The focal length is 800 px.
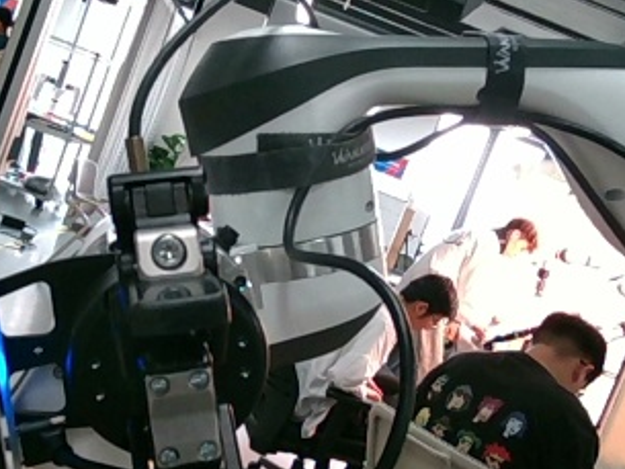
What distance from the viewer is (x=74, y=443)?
26.8cm

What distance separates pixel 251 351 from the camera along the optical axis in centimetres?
29.1

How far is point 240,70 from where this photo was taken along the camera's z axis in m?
0.385

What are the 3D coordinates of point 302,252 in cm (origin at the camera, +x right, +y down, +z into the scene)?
(-0.5, 0.9, 39.1)

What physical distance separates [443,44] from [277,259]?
0.135 meters

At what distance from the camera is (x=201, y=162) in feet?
1.335

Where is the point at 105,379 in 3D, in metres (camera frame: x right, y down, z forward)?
(-0.070, 0.049, 0.264)

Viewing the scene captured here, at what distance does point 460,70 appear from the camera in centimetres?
39.5

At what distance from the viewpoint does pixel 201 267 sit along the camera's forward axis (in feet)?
0.870

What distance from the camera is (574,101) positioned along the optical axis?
1.322ft

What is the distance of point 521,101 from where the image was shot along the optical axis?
404mm

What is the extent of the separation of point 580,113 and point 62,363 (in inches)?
11.04

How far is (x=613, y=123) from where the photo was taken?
40.4 centimetres

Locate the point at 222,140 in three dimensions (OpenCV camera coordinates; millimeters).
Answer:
(-44, -46, 390)

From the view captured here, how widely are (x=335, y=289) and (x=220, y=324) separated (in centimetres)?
14.3
